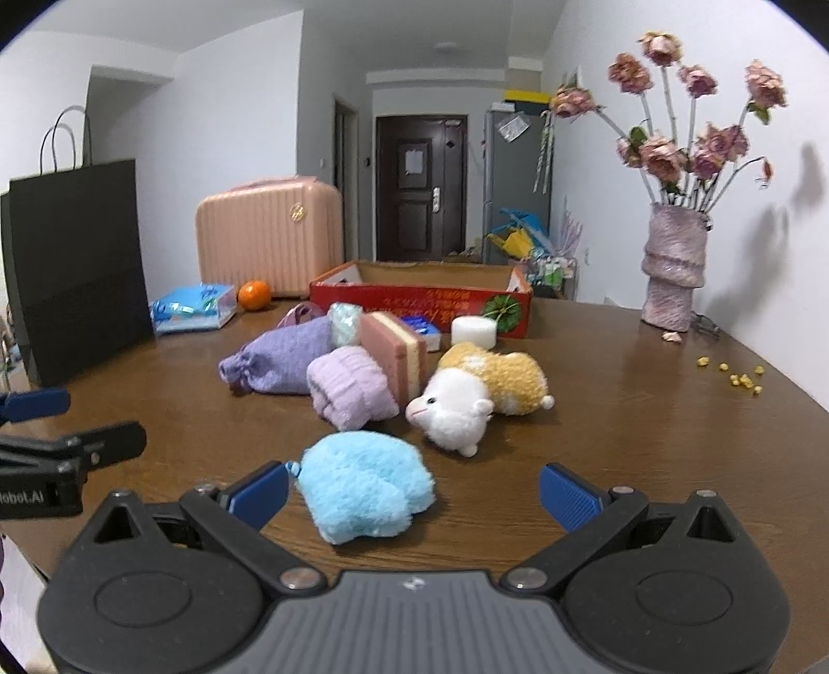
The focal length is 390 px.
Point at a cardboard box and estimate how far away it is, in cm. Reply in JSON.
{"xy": [439, 291], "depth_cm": 53.7}
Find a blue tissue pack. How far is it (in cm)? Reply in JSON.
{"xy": [205, 305], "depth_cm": 57.4}
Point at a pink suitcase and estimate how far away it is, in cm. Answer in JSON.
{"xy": [277, 233], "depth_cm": 68.8}
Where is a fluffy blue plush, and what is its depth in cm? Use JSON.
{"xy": [363, 483], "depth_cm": 22.2}
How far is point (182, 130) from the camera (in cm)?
247.3
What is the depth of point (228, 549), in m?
0.062
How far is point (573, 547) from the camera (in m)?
0.065
